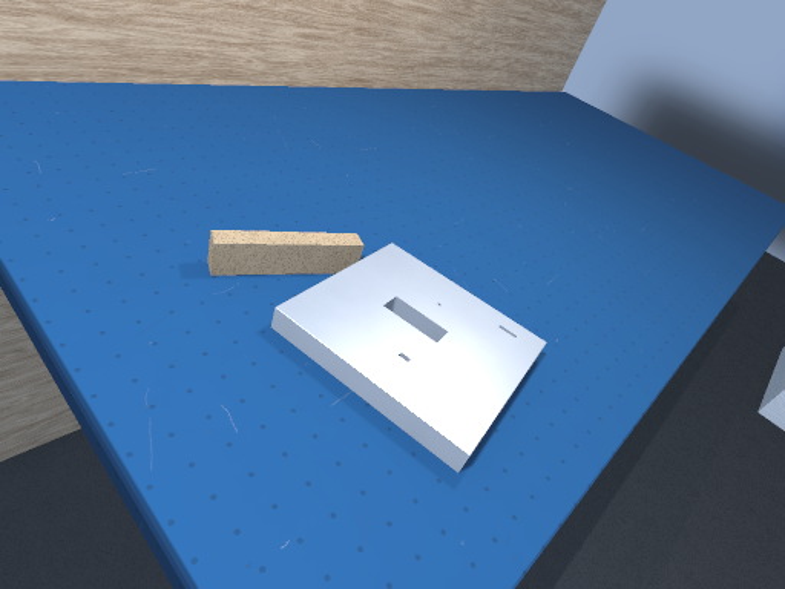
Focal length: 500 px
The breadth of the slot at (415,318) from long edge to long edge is 1 inch.
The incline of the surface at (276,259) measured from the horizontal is 90 degrees.
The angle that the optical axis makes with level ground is 36 degrees.
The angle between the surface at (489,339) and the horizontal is 0 degrees.
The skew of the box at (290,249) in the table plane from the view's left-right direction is 24 degrees.
